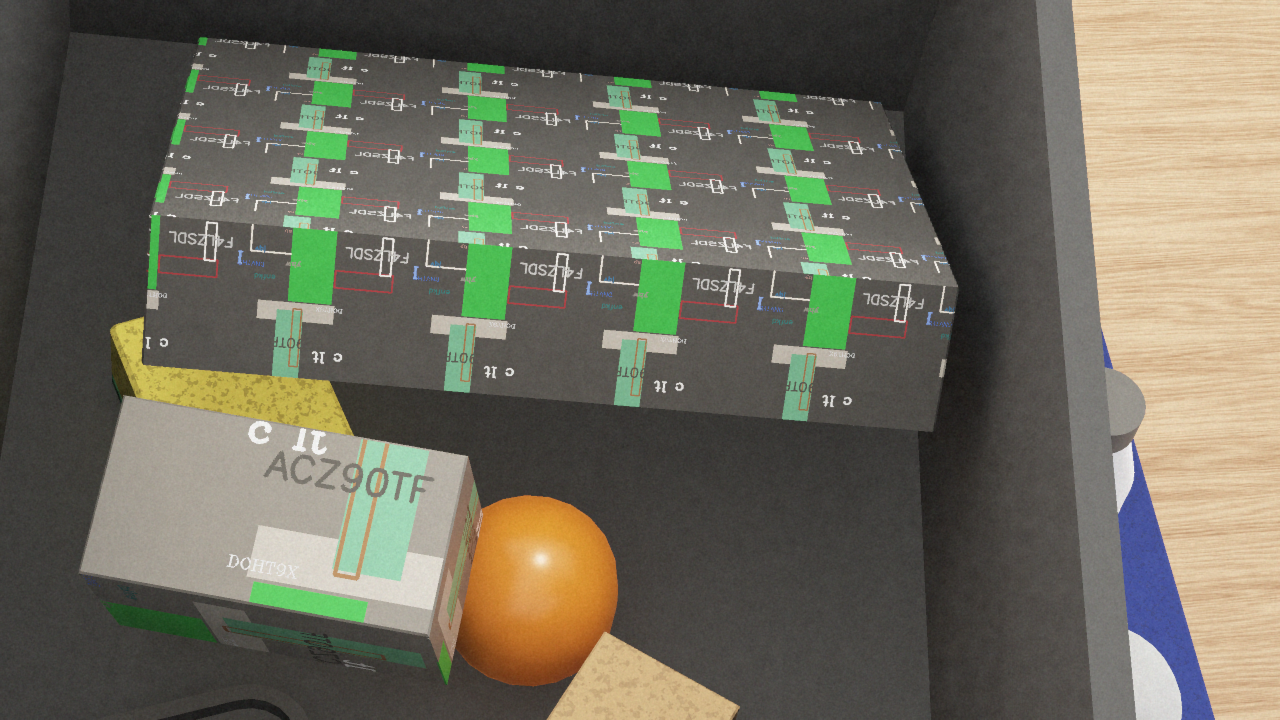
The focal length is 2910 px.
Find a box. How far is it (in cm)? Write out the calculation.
Location: (545, 238)
Edge pixels: (154, 199), (949, 267)
Span in pixels = √((949 - 154)² + (267 - 199)²) = 798 px
Actual span ≈ 29.1 cm
Depth = focal length × actual span / span in pixels = 2910 × 29.1 / 798 = 106.1 cm
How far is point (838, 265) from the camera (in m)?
1.06
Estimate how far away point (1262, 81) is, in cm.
258.6
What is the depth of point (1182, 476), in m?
2.34
